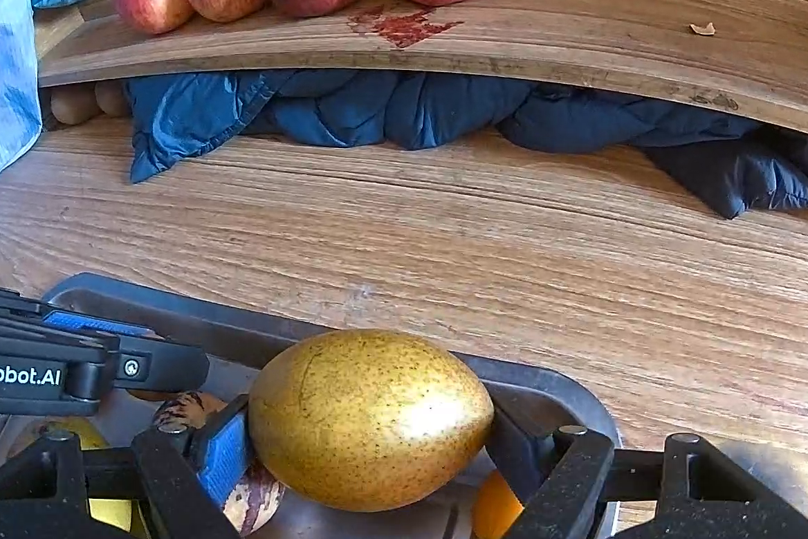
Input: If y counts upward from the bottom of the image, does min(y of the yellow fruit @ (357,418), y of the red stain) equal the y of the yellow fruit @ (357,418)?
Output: yes
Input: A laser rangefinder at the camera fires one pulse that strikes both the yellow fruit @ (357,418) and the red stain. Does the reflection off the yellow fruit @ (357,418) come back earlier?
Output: yes
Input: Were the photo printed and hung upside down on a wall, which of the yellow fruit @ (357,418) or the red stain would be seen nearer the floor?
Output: the red stain
